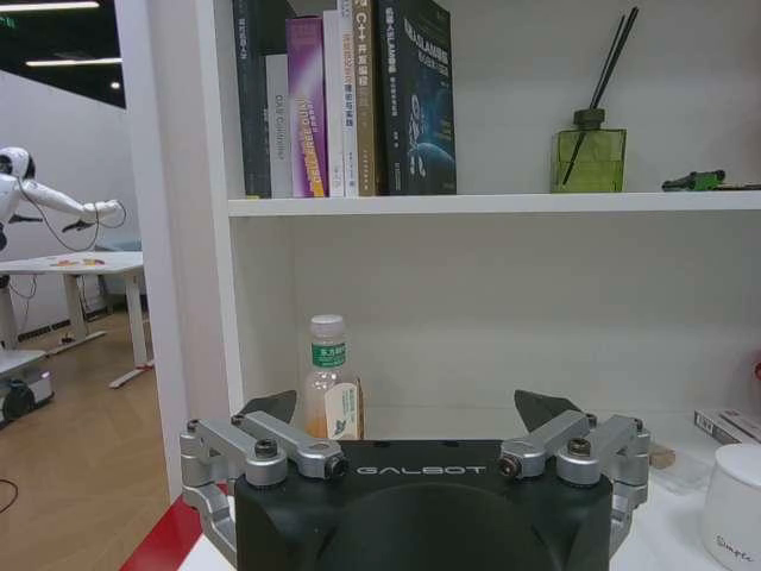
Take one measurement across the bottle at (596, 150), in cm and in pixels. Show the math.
Physical size ≈ 9.3 cm
Edges: (556, 149), (625, 152)
Size in the image = √((625 − 556)² + (152 − 149)²) = 69 px
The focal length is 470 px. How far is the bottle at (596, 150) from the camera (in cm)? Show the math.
Depth = focal length × physical size ÷ size in the image = 470 × 9.3 ÷ 69 = 63.3 cm
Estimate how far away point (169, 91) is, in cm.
73.3
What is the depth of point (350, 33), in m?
0.504
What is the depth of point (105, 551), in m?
1.519
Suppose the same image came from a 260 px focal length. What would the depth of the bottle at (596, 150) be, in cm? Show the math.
Depth = focal length × physical size ÷ size in the image = 260 × 9.3 ÷ 69 = 35.0 cm
